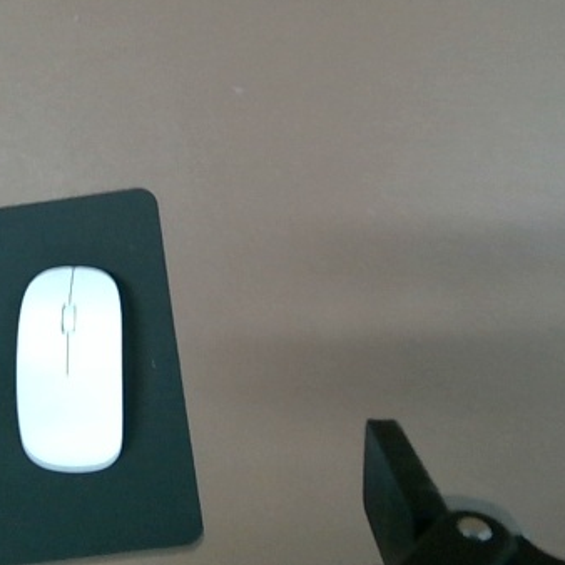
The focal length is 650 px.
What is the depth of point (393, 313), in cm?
36.9
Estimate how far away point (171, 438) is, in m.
0.369
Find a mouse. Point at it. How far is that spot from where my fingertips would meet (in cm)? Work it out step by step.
Where the fingertips would meet: pixel (173, 454), depth ≈ 16.4 cm
Mouse: pixel (69, 331), depth ≈ 35.4 cm
Forward = object depth − fingertip depth = 35.4 − 16.4 = 19.0 cm
Right of the fingertips ≈ -6.9 cm
Down from the fingertips ≈ 0.5 cm
Total distance = √(forward² + right² + down²) = √(19.0² + (-6.9)² + 0.5²) = 20.2 cm
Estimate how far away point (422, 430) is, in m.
0.368
